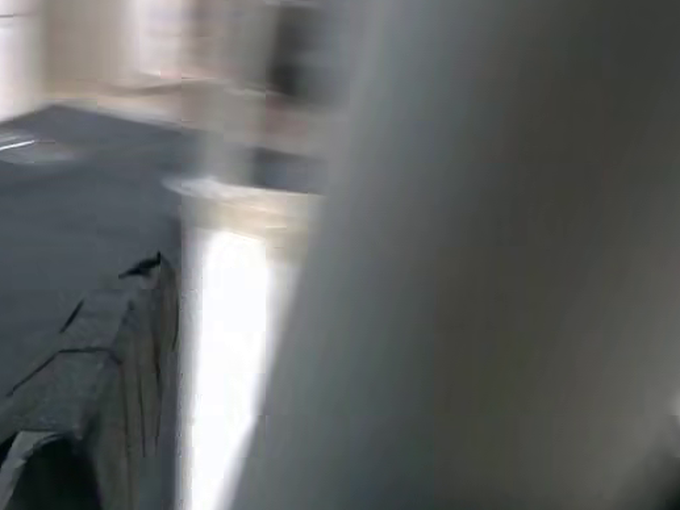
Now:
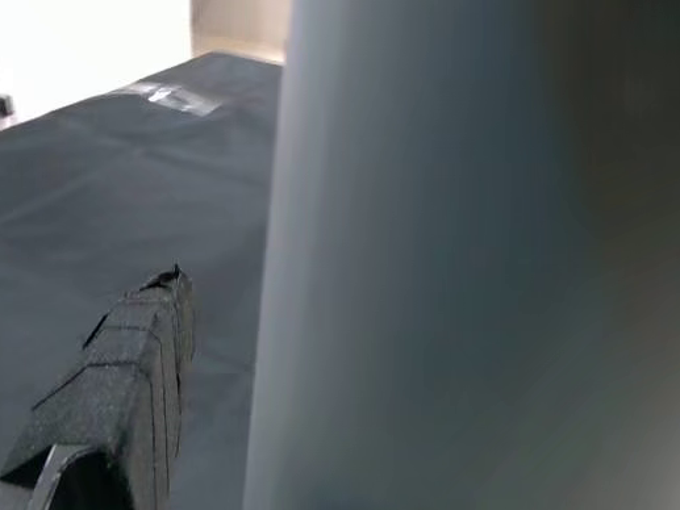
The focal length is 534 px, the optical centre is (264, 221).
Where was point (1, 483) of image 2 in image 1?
on the gripper
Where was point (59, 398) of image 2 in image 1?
on the gripper
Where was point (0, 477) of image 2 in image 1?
on the gripper
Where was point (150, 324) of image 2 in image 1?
on the gripper
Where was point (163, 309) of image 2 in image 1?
on the gripper
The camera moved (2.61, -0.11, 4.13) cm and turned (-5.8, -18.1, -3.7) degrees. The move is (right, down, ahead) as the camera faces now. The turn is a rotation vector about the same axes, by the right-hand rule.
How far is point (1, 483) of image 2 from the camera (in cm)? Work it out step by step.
Match in image 1: it moves with the camera, so can't triangulate
Depth by eye ~ 6.0 cm
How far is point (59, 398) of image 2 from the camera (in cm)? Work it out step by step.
Match in image 1: it moves with the camera, so can't triangulate
Depth by eye ~ 6.8 cm
